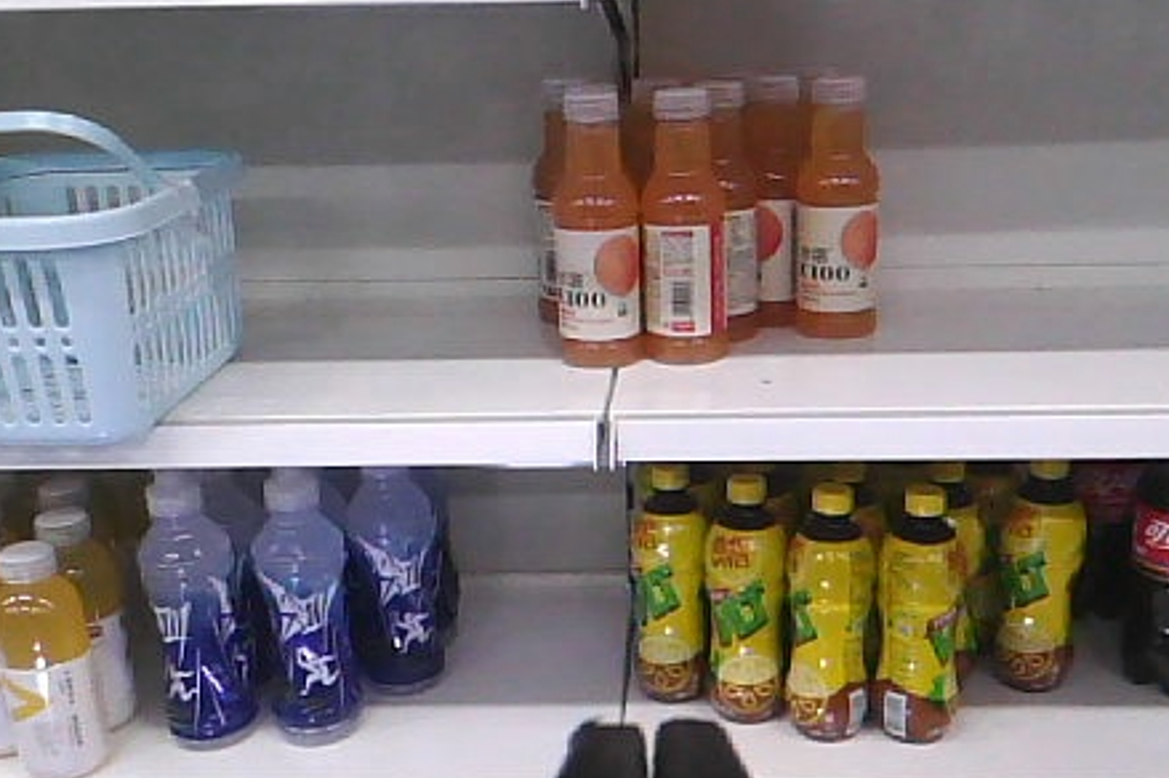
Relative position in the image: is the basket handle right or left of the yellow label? left
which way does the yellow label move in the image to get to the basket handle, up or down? up
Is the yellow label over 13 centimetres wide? No.
